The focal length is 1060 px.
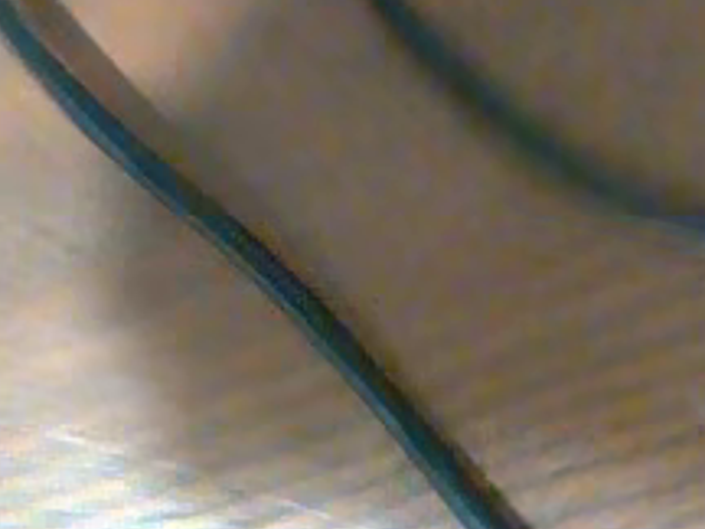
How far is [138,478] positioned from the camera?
144 millimetres

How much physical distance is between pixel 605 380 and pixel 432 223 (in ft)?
0.095

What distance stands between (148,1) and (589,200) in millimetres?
66

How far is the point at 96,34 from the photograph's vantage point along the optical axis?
0.146 meters

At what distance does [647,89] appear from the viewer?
0.448 feet

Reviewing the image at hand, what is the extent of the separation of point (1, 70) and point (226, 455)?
6.3 centimetres

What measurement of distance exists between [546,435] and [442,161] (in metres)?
0.037

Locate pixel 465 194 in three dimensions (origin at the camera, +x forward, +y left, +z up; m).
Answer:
(0.139, -0.014, 0.009)

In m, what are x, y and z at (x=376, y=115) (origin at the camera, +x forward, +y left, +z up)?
(0.141, -0.003, 0.020)

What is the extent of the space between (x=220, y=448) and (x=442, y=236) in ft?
0.134

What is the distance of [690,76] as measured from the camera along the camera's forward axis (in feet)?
0.447

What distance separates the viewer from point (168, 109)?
14.4 cm

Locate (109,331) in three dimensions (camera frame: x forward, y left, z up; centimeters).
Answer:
(14.5, 3.4, -0.9)

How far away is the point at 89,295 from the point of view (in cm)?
14.5

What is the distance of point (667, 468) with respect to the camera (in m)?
0.136

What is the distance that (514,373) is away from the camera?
0.138 metres

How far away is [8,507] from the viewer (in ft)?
0.478
